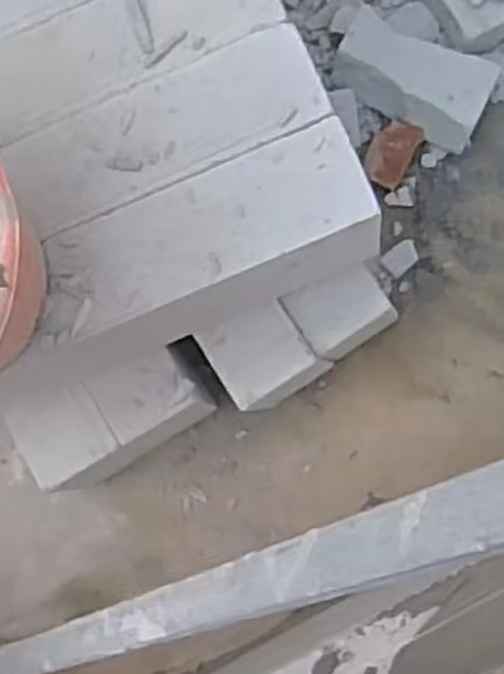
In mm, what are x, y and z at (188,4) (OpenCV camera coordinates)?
(-57, -300, 785)

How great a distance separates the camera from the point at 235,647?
3.461 ft

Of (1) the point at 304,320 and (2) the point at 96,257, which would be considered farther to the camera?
(1) the point at 304,320

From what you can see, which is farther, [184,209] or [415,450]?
[415,450]

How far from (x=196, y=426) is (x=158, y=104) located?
472 millimetres

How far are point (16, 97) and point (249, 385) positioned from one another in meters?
0.38

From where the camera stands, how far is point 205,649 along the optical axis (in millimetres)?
1078

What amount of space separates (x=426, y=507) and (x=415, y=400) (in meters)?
0.71

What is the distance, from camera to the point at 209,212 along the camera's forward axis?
768mm

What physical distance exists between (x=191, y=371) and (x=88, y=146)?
291 mm

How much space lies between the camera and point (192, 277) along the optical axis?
0.77m

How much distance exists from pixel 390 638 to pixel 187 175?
0.50 m

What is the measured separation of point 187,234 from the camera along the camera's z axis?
76.9 cm

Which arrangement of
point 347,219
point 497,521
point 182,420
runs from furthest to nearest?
point 182,420 > point 347,219 > point 497,521

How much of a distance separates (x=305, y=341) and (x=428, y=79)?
390 millimetres

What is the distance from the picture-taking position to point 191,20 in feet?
2.57

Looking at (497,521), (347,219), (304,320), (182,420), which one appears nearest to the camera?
(497,521)

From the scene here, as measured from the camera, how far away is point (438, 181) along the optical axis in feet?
3.72

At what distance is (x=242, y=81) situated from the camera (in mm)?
776

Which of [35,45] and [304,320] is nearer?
[35,45]

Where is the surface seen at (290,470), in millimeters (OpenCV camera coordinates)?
(48, 166, 1124)

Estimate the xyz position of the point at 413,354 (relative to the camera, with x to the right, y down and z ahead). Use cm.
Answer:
(20.2, 2.1, 112.8)

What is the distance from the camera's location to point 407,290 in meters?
1.13
